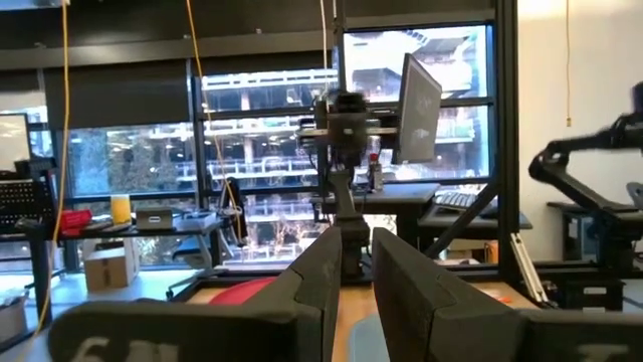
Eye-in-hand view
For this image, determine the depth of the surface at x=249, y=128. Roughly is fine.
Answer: Approx. 3.0 metres.
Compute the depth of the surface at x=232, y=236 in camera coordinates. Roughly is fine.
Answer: Approx. 2.4 metres.
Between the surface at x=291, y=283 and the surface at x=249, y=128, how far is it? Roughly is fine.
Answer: Approx. 3.0 metres.
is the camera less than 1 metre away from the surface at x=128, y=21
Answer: No.
